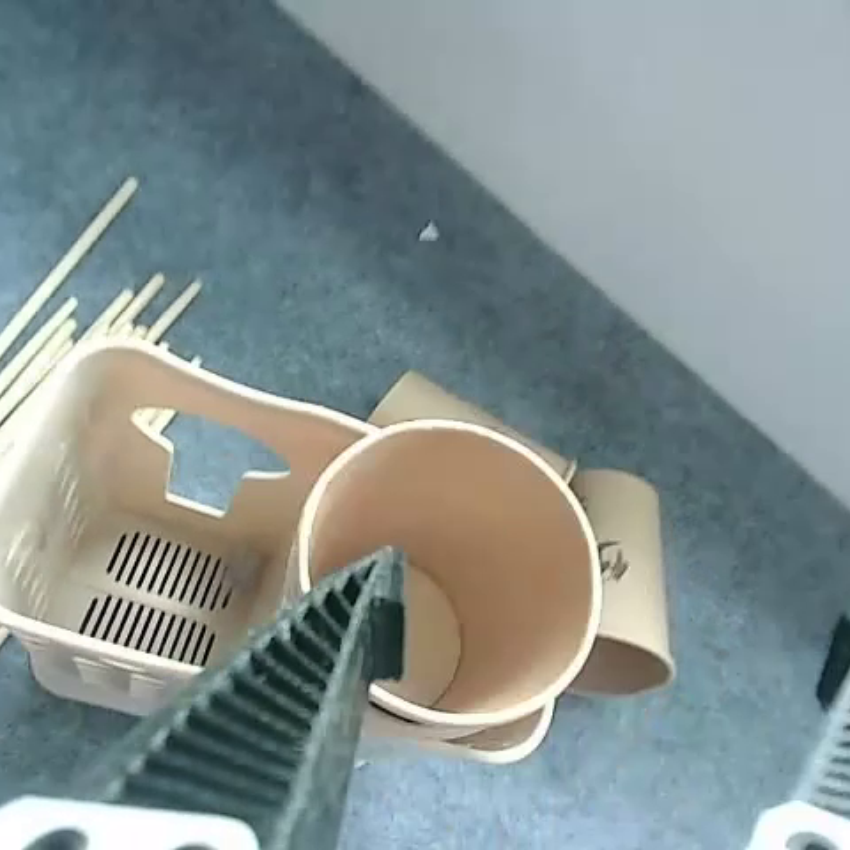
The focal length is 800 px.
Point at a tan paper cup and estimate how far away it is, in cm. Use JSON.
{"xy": [629, 663], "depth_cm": 37.5}
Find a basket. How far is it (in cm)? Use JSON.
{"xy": [124, 583], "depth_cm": 30.8}
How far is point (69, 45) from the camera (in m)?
0.417
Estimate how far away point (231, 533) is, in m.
0.311
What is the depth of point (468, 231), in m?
0.473
